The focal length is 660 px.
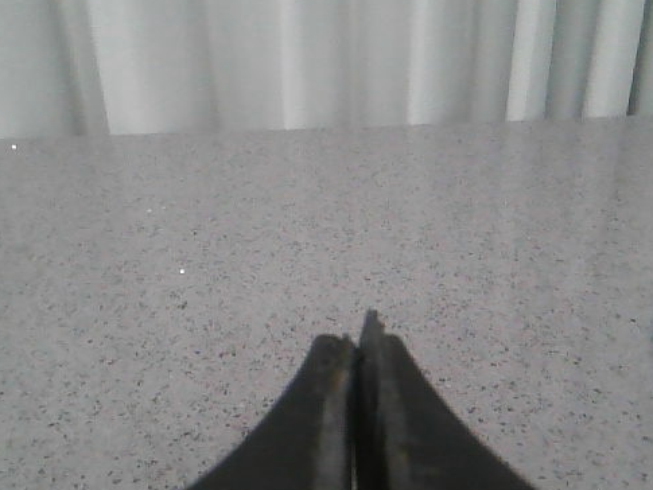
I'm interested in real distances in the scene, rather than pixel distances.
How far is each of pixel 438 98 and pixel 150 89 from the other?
295 millimetres

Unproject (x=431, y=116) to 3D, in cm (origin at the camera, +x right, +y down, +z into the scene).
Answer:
(11.2, -13.7, 69.8)

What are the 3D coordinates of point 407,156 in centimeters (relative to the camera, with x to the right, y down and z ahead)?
(7.6, -8.3, 61.6)

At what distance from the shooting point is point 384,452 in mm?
85

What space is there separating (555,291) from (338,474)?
1.193 feet

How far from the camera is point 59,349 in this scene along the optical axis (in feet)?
1.250

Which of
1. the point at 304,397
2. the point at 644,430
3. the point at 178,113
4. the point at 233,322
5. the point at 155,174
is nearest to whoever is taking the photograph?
the point at 304,397

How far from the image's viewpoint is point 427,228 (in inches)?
19.31

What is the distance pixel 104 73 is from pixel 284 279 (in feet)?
1.179

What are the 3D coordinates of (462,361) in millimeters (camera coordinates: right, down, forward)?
(74, 63, 355)

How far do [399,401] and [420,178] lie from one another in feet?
1.612

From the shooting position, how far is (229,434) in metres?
0.318

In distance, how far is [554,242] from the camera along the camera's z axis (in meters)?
0.465

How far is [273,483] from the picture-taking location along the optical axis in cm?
7.2

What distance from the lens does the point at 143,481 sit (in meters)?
0.296

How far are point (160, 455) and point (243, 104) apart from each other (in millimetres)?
457

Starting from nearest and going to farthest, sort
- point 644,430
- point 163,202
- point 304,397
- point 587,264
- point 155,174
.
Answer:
point 304,397
point 644,430
point 587,264
point 163,202
point 155,174

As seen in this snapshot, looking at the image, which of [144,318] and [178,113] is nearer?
[144,318]

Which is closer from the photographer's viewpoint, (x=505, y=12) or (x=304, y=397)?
(x=304, y=397)

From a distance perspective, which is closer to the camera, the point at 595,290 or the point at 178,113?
the point at 595,290

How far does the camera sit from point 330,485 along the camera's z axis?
2.86 inches

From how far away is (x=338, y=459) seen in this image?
7.9 cm

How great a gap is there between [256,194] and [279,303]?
164mm
